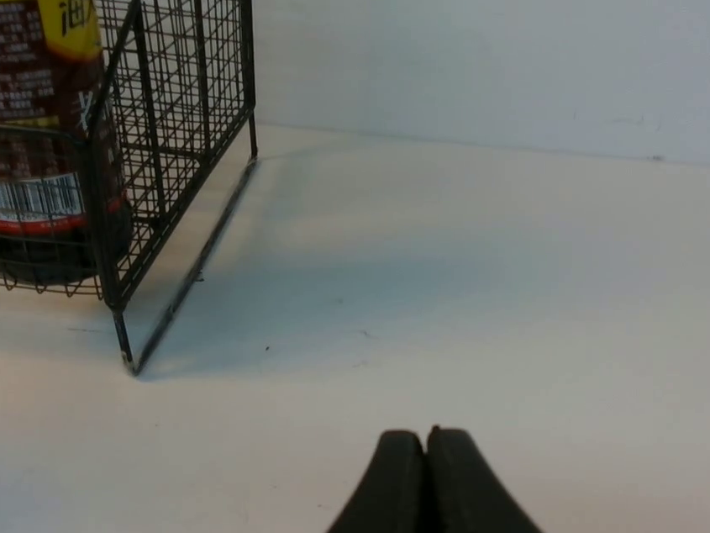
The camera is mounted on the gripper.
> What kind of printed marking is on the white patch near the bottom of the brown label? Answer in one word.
Barcode
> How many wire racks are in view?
There is one wire rack in view.
> Which has the larger depth value, the surface at column 504, row 16 or the surface at column 495, row 416?
surface at column 504, row 16
> Depth estimate for the surface at column 501, row 58, please. Measure in meters. Leave out the unit.
0.526
> So how far away from us is the bottle @ column 26, row 131 in this picture (meters)? Leave out the unit.
0.277
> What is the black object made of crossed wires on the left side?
It is a black wire mesh rack or basket.
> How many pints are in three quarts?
There are six pints in three quarts.
> Would the surface at column 457, row 479 be more than 0.2 m from the camera in this shot?
no
